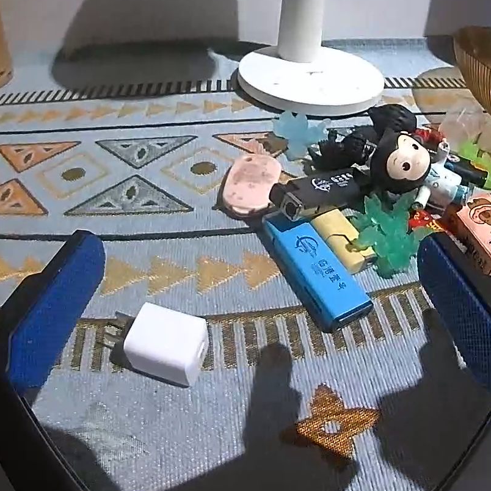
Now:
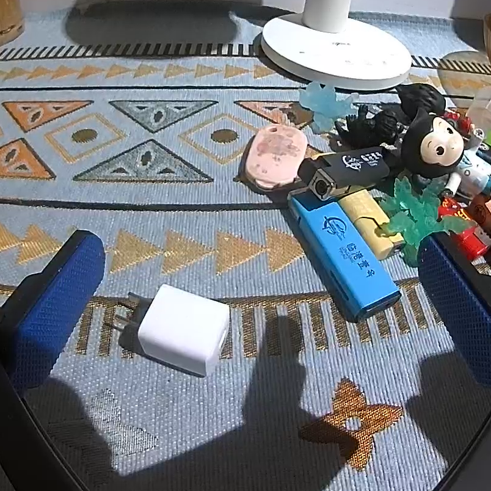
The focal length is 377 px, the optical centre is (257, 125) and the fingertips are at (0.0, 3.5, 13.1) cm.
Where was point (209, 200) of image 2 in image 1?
[190, 227]
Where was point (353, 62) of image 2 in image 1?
[326, 89]
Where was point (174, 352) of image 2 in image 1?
[159, 363]
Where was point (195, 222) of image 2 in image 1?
[177, 248]
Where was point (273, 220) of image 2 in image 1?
[250, 242]
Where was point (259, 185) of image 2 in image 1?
[236, 211]
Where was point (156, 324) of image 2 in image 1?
[141, 337]
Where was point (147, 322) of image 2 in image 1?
[132, 335]
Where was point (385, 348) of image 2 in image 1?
[360, 355]
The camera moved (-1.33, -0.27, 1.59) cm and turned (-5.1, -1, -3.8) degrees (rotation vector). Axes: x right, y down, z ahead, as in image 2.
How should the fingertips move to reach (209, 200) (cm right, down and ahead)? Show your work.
Match in image 1: (190, 227)
Lens distortion: too large to triangulate
Estimated depth: about 21.0 cm
Right of the camera = (x - centre x) * depth / focal length = (209 - 257) * 21.0 / 377 = -2.7 cm
Down from the camera = (y - centre y) * depth / focal length = (200 - 125) * 21.0 / 377 = 4.2 cm
Offset = (right, down, depth) - fingertips = (-2.7, 4.2, 21.0) - (0.0, 3.5, 13.1) = (-2.7, 0.7, 7.9) cm
Between the fingers? no
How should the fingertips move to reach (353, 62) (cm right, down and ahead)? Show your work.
Match in image 1: (326, 89)
Lens distortion: too large to triangulate
Estimated depth: about 33.5 cm
Right of the camera: about 8.9 cm
Down from the camera: about -5.8 cm
Offset = (right, down, depth) - fingertips = (8.9, -5.8, 33.5) - (0.0, 3.5, 13.1) = (8.9, -9.3, 20.4) cm
Between the fingers? no
